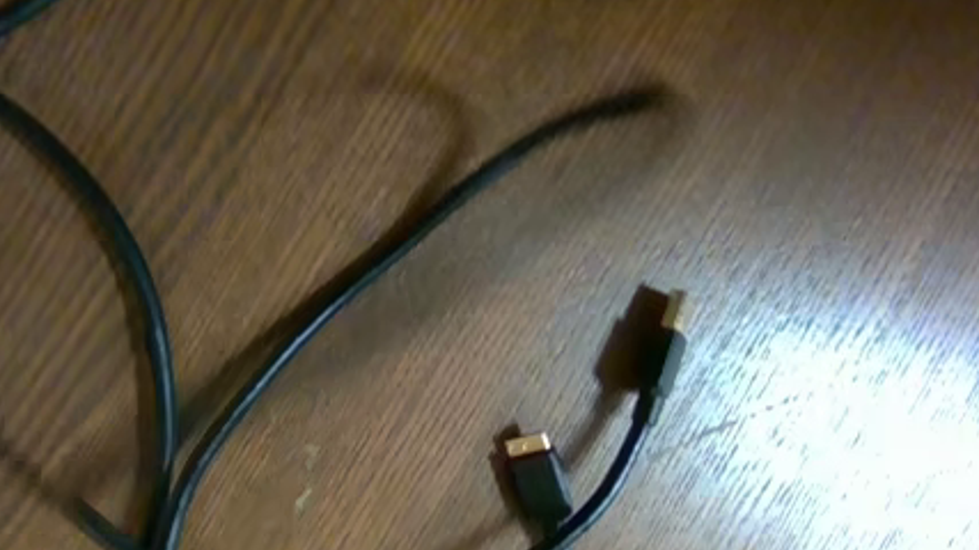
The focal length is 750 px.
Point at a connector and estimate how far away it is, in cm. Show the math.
Pixel: (533, 461)
Edge pixels: (527, 437), (550, 530)
Apparent size = sqrt((550 - 527)^2 + (530 - 437)^2) = 96 px
Real size: about 3.0 cm
Distance = focal length * real size / apparent size = 750 * 3.0 / 96 = 23.4 cm
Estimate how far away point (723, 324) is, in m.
0.23
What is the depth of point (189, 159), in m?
0.21
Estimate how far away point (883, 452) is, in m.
0.24
